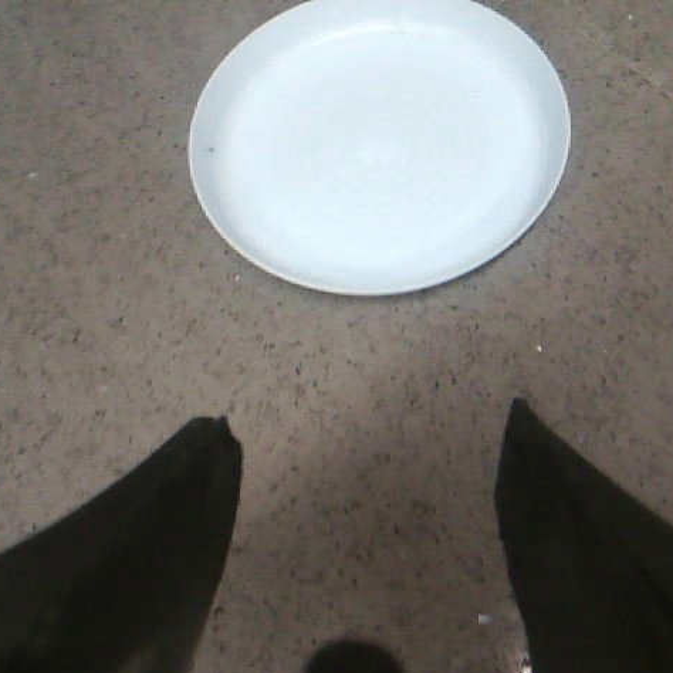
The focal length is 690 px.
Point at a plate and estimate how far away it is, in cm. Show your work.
Position in the image: (378, 142)
Edges: (189, 147), (568, 147)
Span in pixels = 568 − 189 = 379 px
True span ≈ 18.3 cm
Depth = focal length × true span / span in pixels = 690 × 18.3 / 379 = 33.3 cm
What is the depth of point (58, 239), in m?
0.353
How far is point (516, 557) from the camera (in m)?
0.112
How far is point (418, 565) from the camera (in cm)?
27.1
